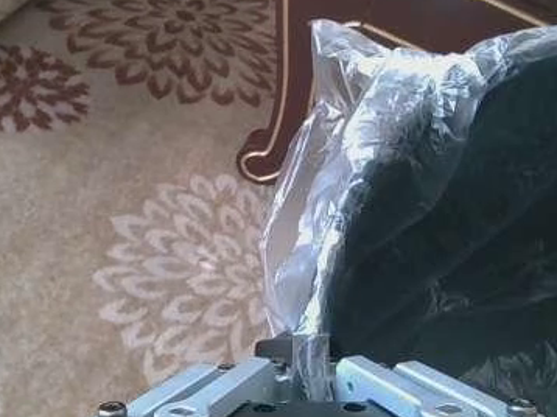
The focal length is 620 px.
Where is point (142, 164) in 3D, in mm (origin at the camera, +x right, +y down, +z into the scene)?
(-208, -68, 933)

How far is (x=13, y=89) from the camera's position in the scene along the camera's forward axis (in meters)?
0.95

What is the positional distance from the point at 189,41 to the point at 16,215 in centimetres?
56.1

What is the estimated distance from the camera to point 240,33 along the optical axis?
1.29 metres

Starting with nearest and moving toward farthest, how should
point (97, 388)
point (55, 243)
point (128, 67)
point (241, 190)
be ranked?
1. point (97, 388)
2. point (55, 243)
3. point (241, 190)
4. point (128, 67)

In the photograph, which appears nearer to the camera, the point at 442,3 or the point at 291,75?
the point at 442,3

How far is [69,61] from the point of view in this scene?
1041mm

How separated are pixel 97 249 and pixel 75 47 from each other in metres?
0.45

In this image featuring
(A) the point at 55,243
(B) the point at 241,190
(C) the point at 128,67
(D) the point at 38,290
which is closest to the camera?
(D) the point at 38,290

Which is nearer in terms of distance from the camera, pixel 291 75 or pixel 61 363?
pixel 61 363

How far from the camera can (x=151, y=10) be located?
1.24m

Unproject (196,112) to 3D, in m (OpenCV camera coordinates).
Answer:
(-0.141, -0.165, 1.060)

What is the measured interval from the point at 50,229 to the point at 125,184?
0.14m

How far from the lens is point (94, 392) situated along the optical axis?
66.4 centimetres

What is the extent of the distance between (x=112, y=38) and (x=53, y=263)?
1.750 ft

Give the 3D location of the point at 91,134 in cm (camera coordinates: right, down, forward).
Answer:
(-28.9, -11.4, 93.8)

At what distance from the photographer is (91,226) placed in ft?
2.69

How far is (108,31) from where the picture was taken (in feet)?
3.73

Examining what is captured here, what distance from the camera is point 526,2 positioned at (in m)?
0.70

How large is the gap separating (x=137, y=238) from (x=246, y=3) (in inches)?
29.96

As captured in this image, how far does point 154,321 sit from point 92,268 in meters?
0.11

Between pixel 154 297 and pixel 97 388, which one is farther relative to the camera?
pixel 154 297

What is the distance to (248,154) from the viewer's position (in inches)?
37.80
